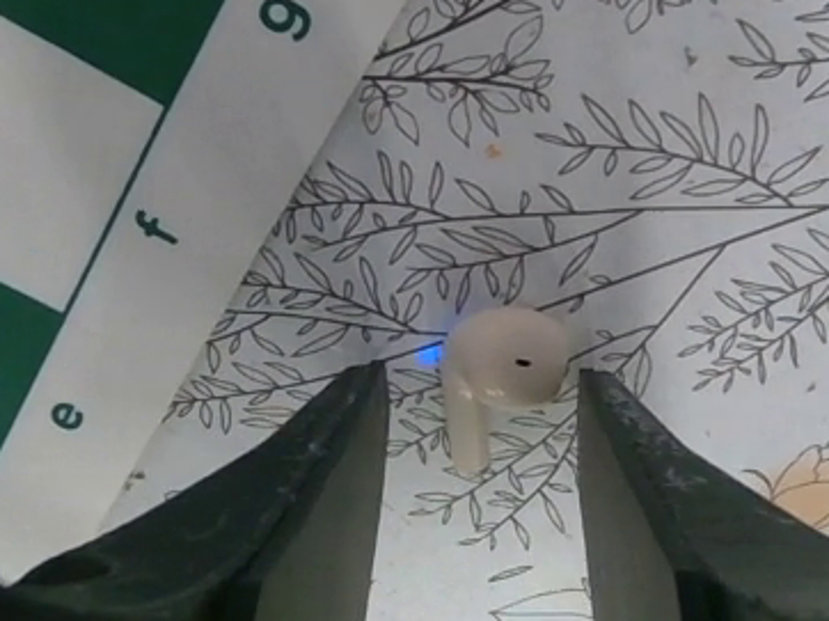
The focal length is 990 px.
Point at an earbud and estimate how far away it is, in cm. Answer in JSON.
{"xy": [504, 358], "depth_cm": 14.8}
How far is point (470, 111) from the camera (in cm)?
13.6
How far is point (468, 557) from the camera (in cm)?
17.0
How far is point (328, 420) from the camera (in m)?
0.115
